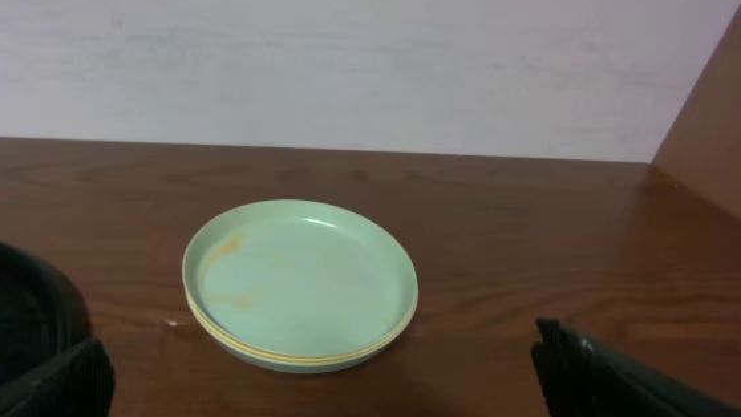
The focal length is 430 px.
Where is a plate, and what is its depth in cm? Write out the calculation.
Location: (299, 276)
Edges: (185, 286), (416, 286)
Span in pixels = 416 − 185 = 231 px
True span ≈ 17.7 cm
Distance = focal length × true span ÷ span in pixels = 430 × 17.7 ÷ 231 = 32.9 cm
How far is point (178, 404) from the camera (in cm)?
26.0
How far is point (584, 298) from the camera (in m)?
0.37
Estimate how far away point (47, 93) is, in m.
0.55
